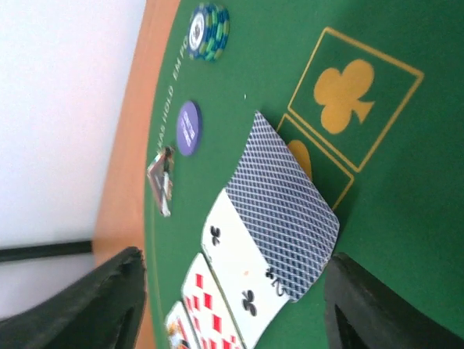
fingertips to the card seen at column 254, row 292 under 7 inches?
yes
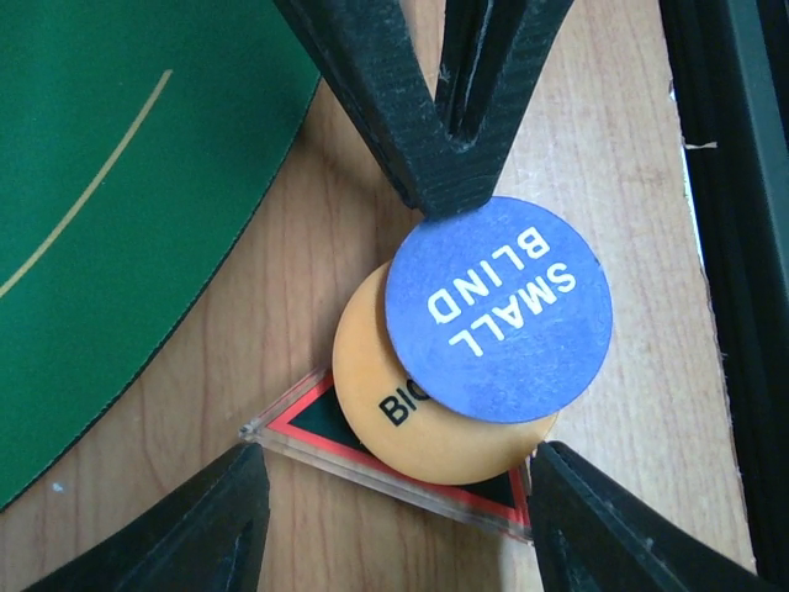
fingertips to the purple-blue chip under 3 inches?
yes
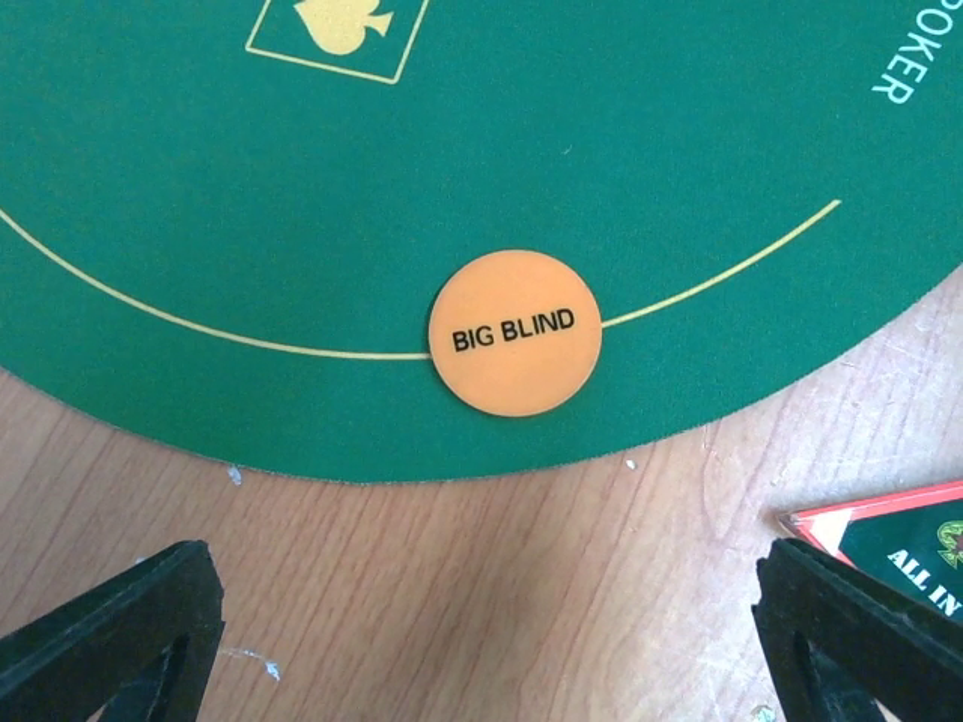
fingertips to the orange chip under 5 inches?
yes
